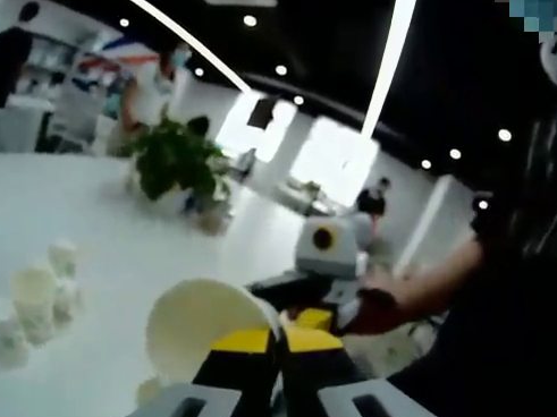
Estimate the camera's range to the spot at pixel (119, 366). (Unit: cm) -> Approx. 22.5 cm
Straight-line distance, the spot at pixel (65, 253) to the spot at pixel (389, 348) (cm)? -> Approx. 260.7 cm
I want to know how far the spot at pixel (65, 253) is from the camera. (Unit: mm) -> Approx. 264 mm
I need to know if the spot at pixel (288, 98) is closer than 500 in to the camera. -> Yes
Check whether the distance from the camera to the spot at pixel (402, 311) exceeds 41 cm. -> No
